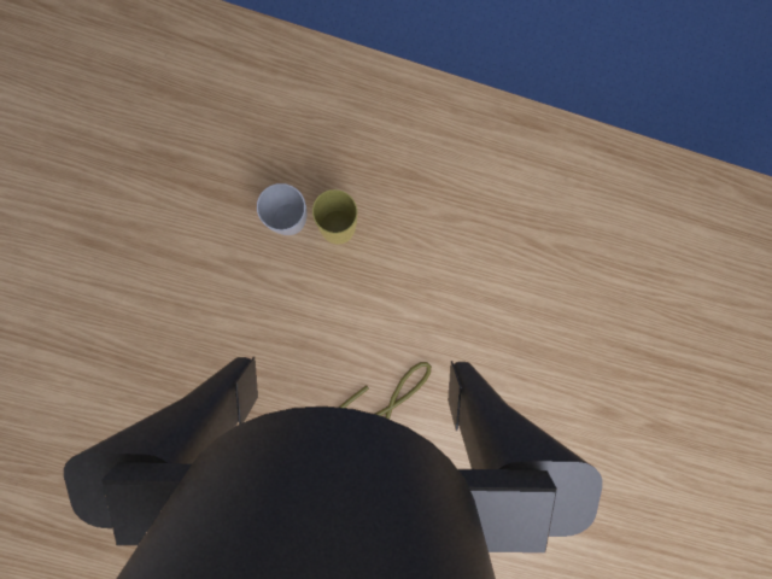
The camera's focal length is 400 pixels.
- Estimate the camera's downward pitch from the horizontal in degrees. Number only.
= 84
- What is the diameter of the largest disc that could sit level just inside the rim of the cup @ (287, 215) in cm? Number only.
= 5
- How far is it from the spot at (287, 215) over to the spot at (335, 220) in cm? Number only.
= 6
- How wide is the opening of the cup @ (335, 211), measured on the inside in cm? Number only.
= 5
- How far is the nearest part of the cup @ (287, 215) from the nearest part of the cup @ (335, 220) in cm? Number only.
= 1
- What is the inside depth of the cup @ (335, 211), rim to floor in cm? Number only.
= 8
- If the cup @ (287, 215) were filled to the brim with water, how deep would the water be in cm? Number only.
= 6
